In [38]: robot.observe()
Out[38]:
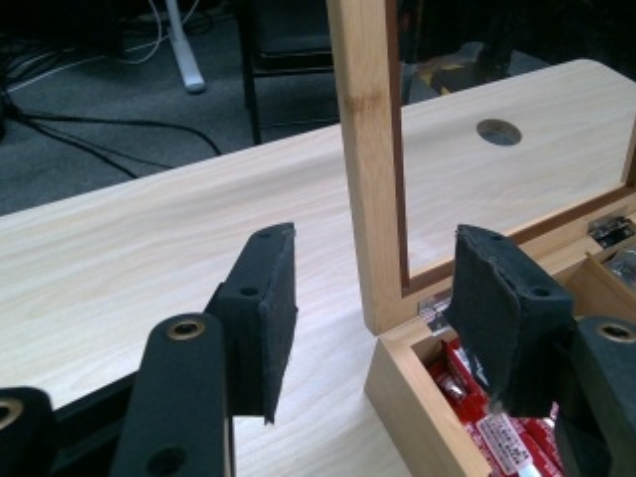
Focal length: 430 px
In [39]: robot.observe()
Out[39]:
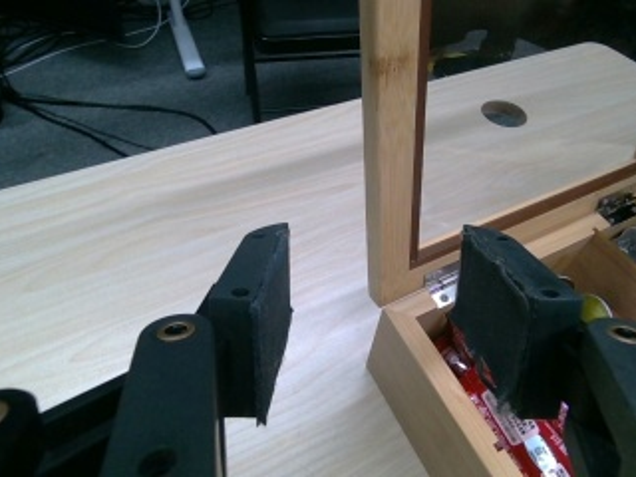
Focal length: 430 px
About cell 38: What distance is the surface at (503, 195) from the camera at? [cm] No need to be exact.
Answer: Approx. 24 cm.
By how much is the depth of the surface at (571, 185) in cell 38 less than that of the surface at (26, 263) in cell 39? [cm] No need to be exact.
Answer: 6 cm.
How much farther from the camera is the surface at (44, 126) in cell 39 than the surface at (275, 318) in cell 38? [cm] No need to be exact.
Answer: 132 cm.
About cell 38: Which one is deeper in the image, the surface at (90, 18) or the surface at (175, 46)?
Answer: The surface at (175, 46).
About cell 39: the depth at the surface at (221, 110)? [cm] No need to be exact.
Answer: Approx. 149 cm.
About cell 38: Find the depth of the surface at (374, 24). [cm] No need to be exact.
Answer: Approx. 16 cm.
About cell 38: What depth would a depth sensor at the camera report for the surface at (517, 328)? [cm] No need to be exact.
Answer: Approx. 7 cm.
